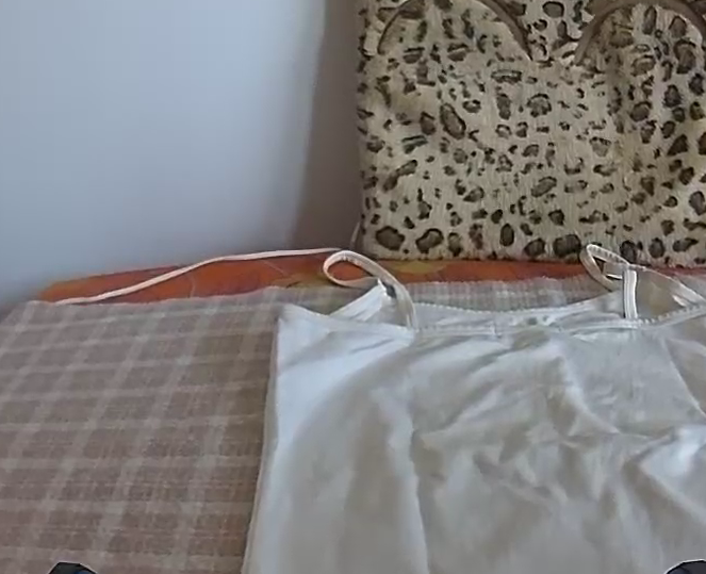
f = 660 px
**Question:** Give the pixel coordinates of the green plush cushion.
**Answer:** There isn't a green plush cushion in this view.

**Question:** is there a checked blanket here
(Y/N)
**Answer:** Y

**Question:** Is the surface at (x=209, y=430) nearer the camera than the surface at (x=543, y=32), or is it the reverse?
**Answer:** The surface at (x=209, y=430)

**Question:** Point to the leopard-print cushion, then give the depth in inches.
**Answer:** (x=539, y=85), 23 inches

